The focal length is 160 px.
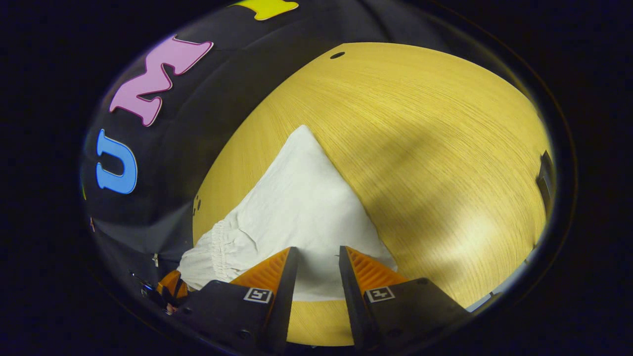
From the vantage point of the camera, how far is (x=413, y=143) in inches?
5.09

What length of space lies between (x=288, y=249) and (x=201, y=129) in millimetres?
531

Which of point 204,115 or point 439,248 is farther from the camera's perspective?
point 204,115

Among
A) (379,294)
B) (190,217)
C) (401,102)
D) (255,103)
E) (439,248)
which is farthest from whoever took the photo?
(190,217)

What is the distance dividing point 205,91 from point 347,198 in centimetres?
51.1

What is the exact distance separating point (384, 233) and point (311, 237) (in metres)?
0.072

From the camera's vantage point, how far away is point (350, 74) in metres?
0.237

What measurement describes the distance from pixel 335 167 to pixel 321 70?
350 mm

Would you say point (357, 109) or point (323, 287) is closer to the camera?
point (323, 287)

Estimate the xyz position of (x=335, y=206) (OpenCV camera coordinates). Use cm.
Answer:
(1.8, 2.7, 15.1)

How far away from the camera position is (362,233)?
129 millimetres

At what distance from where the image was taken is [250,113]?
48.7cm

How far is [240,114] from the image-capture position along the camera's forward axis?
0.461 meters

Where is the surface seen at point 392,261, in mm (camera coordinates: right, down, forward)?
(62, 74, 105)

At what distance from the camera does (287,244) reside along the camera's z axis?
165 mm

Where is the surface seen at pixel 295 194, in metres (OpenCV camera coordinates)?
(-0.026, 0.017, 0.188)

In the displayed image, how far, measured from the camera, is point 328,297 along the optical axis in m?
0.118

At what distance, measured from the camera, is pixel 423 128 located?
0.126 meters

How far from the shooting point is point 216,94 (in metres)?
0.339

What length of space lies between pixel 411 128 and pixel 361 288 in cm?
16.4

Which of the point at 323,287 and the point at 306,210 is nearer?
the point at 323,287

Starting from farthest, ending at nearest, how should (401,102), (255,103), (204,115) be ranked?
(255,103) → (204,115) → (401,102)

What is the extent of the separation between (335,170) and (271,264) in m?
0.124
